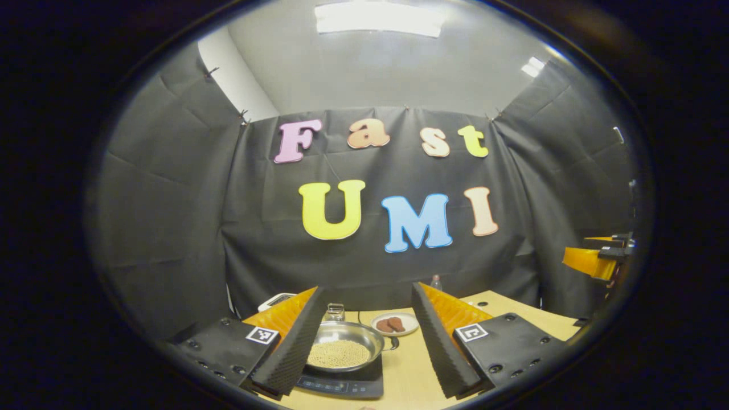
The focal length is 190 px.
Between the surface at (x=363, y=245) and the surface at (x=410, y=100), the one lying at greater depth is the surface at (x=410, y=100).
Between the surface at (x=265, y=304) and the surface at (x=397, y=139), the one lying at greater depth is the surface at (x=397, y=139).
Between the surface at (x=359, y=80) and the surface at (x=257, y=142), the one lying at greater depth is the surface at (x=359, y=80).
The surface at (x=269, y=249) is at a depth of 88.8 cm.
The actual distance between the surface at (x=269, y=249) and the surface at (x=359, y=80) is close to 254.4 cm.
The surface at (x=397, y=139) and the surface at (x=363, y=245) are 77.7 cm apart.
